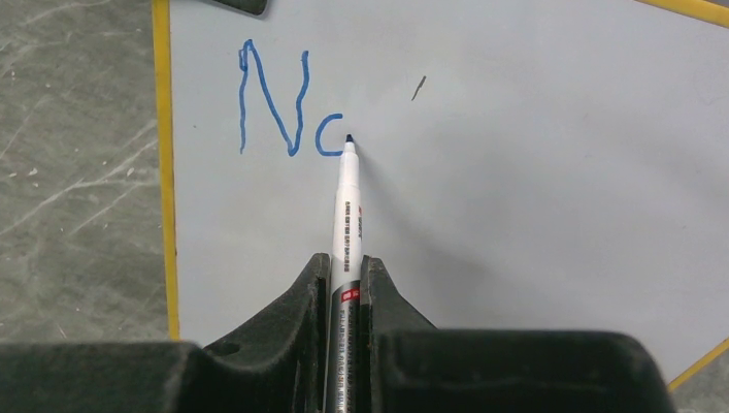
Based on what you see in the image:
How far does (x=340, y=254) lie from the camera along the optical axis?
0.142 meters

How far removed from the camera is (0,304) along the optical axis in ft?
1.007

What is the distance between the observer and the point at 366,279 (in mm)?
124

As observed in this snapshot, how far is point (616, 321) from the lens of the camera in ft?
0.884

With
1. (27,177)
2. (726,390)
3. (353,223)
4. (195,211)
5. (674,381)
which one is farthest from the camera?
(726,390)

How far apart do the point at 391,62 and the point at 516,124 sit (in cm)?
6.0

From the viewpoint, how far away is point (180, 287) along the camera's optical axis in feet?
0.863

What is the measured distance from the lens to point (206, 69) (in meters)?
0.184

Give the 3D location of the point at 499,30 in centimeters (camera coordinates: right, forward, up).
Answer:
(5.1, 16.8, 6.6)

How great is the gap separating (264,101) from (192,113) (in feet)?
0.109

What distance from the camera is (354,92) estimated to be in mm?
187

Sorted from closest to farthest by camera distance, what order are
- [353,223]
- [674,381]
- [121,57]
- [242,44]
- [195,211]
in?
[353,223], [242,44], [195,211], [674,381], [121,57]

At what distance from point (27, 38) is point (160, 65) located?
26.6 centimetres

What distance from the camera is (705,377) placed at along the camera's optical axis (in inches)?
15.61

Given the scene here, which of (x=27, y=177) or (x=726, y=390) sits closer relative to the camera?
(x=27, y=177)

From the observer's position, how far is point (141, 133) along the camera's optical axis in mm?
356

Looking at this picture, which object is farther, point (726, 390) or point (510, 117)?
point (726, 390)

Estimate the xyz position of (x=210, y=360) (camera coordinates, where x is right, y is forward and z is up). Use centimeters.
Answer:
(-1.4, 4.1, -1.4)

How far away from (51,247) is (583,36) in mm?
358

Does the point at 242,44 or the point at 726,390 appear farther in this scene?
the point at 726,390

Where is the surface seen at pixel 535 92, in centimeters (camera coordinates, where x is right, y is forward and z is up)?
(7.0, 18.2, 4.7)

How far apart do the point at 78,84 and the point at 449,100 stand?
1.041 ft

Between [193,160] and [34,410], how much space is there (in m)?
0.192
